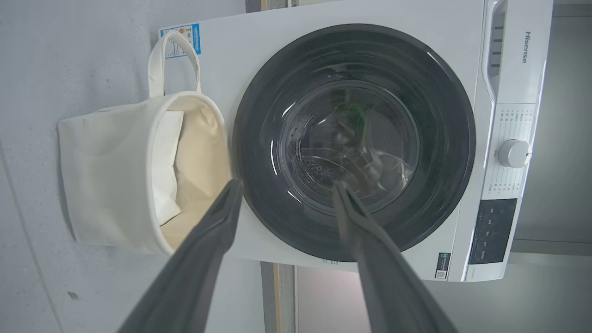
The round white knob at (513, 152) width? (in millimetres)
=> 55
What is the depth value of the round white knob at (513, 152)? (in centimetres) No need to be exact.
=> 41
